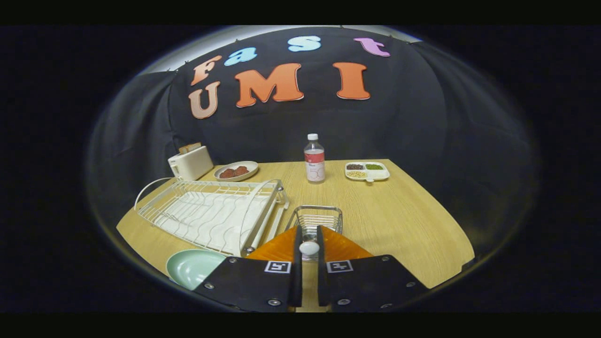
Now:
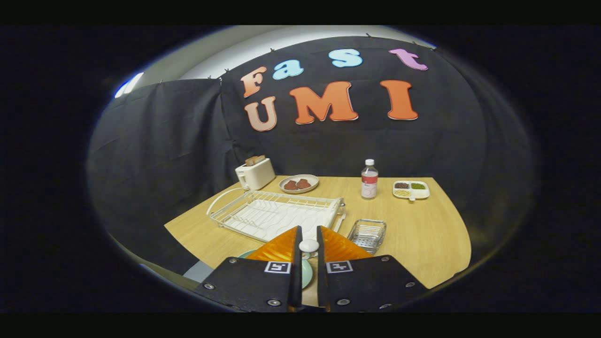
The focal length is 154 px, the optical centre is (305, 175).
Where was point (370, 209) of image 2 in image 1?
[320, 195]
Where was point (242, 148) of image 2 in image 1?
[182, 139]
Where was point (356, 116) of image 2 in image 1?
[301, 96]
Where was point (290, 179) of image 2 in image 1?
[228, 167]
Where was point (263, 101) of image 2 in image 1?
[207, 87]
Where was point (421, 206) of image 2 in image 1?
[382, 188]
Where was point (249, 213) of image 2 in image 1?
[181, 208]
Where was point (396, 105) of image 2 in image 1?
[347, 85]
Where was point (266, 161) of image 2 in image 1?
[202, 149]
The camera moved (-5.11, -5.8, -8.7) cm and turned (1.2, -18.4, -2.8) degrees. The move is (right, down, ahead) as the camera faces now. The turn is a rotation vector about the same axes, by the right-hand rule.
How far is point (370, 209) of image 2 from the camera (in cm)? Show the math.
Same point in image 1: (320, 195)
Lens distortion: too large to triangulate
Depth by eye: about 48.5 cm
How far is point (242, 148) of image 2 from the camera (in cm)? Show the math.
Same point in image 1: (182, 139)
Lens distortion: too large to triangulate
Depth by eye: about 108.1 cm
